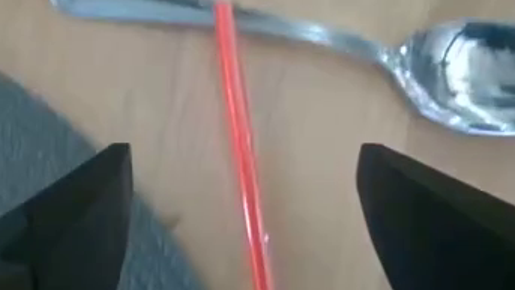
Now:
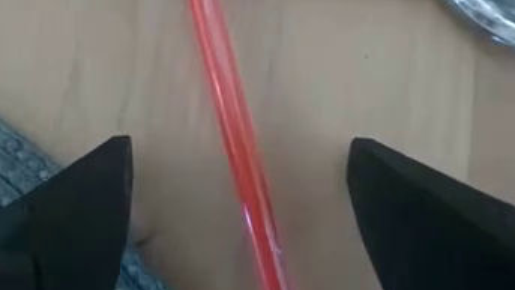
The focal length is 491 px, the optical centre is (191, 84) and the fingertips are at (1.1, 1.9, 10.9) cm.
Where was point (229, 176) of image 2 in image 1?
[236, 186]
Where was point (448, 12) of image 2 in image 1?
[394, 91]
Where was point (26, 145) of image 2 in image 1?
[88, 146]
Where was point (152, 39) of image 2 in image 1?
[185, 83]
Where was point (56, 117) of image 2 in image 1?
[112, 130]
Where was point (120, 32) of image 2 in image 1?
[163, 74]
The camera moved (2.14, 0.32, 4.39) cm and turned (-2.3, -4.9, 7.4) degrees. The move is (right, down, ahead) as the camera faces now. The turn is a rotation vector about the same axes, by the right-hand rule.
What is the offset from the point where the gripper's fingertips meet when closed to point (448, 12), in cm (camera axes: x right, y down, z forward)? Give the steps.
Match in image 1: (394, 91)
Lens distortion: small
Corrected for the turn = (394, 91) rotated by (2.3, 4.9, -7.4) degrees = (443, 41)
Parallax in y = 41 - 12 = 29 px
Pixels from centre = 41 - 84 = -43 px
Depth = (focal length * move down - pixels from centre * move ahead) / parallax = (491 * 0.32 - (-43) * 4.39) / 29 = (157.12 - (-188.77)) / 29 = 345.89 / 29 = 11.9 cm
Right of the camera = (x - centre x) * depth / focal length = (448 - 191) * 11.9 / 491 = 6.2 cm
Down from the camera = (y - centre y) * depth / focal length = (12 - 84) * 11.9 / 491 = -1.7 cm
From the fingertips = (right, down, depth) - fingertips = (6.2, -1.7, 11.9) - (1.1, 1.9, 10.9) = (5.1, -3.6, 1.0) cm
Would the fingertips close on that exact spot? no
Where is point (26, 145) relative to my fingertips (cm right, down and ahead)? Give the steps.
Match in image 1: (88, 146)
Lens distortion: small
Corrected for the turn = (88, 146) rotated by (2.3, 4.9, -7.4) degrees = (139, 135)
Parallax in x = 139 - 26 = 113 px
Pixels from centre = 139 - 191 = -52 px
Depth = (focal length * move right - pixels from centre * move ahead) / parallax = (491 * 2.14 - (-52) * 4.39) / 113 = (1050.74 - (-228.28)) / 113 = 1279.02 / 113 = 11.3 cm
Right of the camera = (x - centre x) * depth / focal length = (26 - 191) * 11.3 / 491 = -3.8 cm
Down from the camera = (y - centre y) * depth / focal length = (145 - 84) * 11.3 / 491 = 1.4 cm
From the fingertips = (right, down, depth) - fingertips = (-3.8, 1.4, 11.3) - (1.1, 1.9, 10.9) = (-4.9, -0.5, 0.4) cm
Would the fingertips close on that exact spot? maybe
